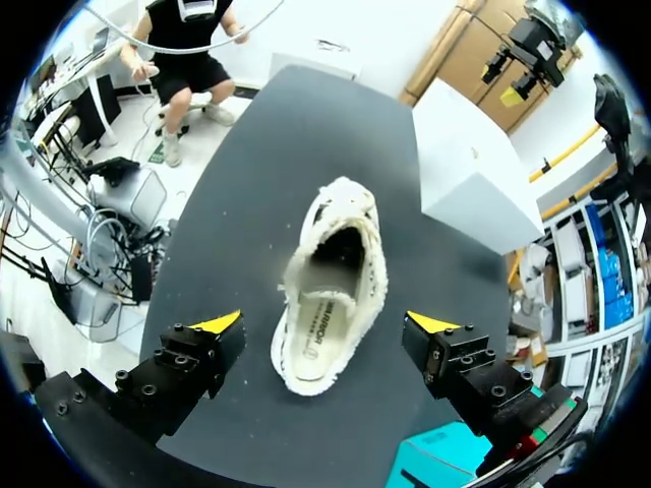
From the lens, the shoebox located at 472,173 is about 248 mm away.
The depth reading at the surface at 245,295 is 236 mm.
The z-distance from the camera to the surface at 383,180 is 365 mm.
